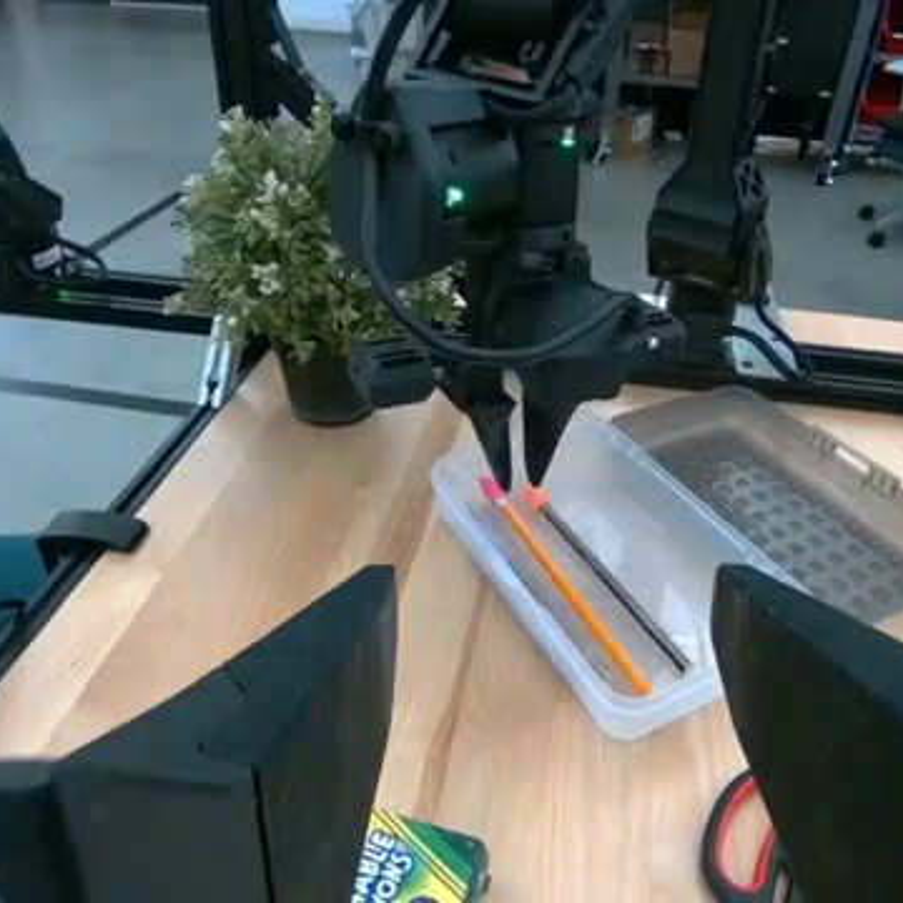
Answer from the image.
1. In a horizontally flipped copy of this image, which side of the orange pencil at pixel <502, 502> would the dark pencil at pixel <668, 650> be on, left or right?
Left
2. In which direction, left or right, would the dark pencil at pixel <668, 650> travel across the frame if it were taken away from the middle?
Right
